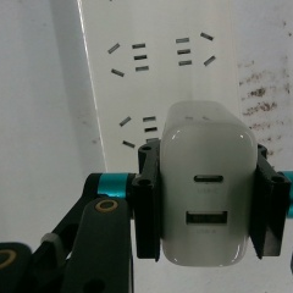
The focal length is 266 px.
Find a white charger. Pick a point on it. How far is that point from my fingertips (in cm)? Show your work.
Where the fingertips would meet: pixel (192, 161), depth ≈ 11.2 cm
White charger: pixel (205, 183), depth ≈ 8.4 cm
Forward = object depth − fingertip depth = 8.4 − 11.2 = -2.8 cm
Right of the fingertips ≈ 0.2 cm
Down from the fingertips ≈ 0.5 cm
Total distance = √(forward² + right² + down²) = √((-2.8)² + 0.2² + 0.5²) = 2.9 cm
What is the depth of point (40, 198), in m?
0.19
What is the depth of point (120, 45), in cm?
15.0
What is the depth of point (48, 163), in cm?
18.7
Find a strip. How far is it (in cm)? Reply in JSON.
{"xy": [158, 73], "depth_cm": 15.3}
